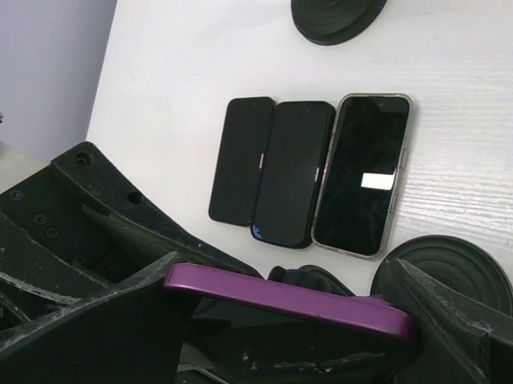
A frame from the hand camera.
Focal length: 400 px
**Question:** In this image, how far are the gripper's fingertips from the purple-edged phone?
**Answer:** 44 mm.

